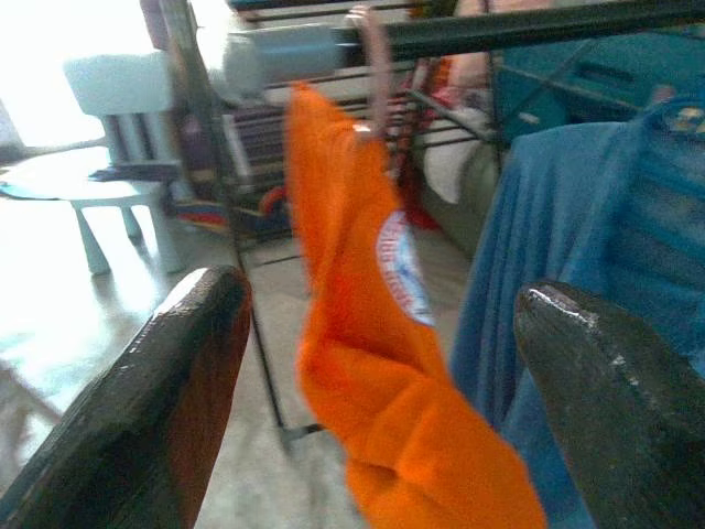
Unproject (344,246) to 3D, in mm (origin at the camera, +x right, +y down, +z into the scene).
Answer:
(-9, -9, 288)

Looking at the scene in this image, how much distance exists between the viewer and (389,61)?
0.226 meters

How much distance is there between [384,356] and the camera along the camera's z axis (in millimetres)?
293

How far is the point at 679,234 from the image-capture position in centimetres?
36.0

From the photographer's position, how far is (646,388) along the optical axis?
6.0 centimetres

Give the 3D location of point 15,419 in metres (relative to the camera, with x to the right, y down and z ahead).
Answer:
(-0.438, 0.203, 0.572)

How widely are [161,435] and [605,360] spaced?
0.214 feet

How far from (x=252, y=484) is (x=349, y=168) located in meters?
0.813

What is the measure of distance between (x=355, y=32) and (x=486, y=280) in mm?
416

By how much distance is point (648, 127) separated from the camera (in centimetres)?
36.5

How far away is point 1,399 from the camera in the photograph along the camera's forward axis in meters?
0.556

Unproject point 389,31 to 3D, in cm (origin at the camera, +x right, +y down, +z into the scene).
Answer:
(1.5, -11.1, 21.7)

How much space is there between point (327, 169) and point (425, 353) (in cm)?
13.0

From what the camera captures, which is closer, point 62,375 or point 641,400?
point 641,400

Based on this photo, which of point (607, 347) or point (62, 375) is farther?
point (62, 375)

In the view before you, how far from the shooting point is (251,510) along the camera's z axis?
0.839m

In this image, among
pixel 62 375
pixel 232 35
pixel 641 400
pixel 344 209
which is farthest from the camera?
pixel 62 375

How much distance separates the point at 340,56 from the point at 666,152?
0.295m

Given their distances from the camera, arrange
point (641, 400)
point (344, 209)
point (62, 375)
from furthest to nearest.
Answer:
point (62, 375)
point (344, 209)
point (641, 400)

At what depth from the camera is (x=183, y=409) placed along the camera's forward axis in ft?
0.213

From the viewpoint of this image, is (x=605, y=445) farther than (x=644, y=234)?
No

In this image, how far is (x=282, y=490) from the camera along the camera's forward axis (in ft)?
2.841

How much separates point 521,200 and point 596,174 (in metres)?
0.093
